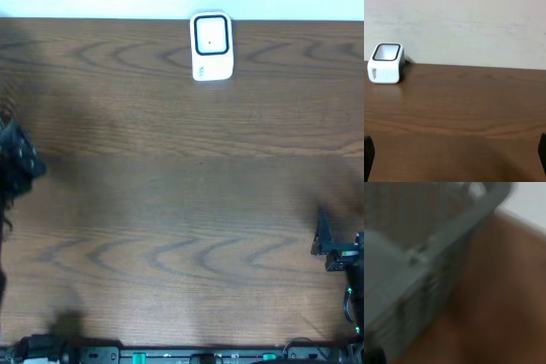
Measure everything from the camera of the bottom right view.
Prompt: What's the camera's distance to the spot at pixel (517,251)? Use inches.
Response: roughly 22.5 inches

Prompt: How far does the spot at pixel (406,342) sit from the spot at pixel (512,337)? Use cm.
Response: roughly 18.2 centimetres

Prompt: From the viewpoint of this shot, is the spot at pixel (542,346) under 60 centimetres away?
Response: yes

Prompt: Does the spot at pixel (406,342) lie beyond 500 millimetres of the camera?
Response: no

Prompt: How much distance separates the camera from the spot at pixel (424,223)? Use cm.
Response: roughly 42.1 centimetres

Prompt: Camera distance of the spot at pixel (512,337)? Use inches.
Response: roughly 17.6 inches

